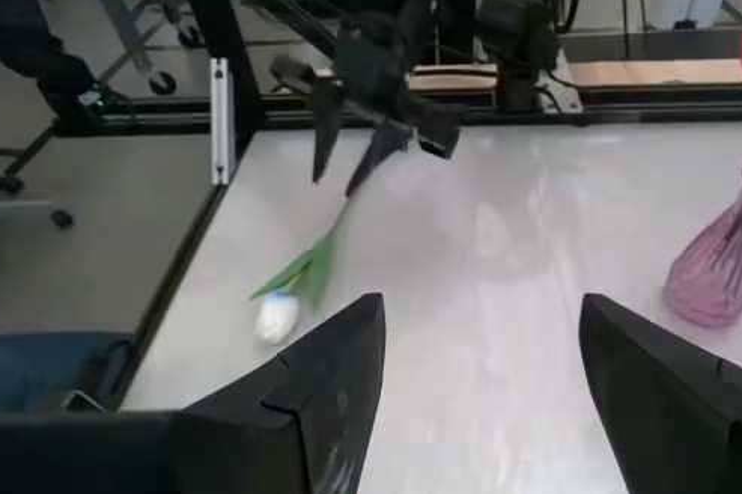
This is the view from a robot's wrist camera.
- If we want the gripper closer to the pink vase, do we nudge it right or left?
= right
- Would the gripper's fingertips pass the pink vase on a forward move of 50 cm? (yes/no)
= Yes
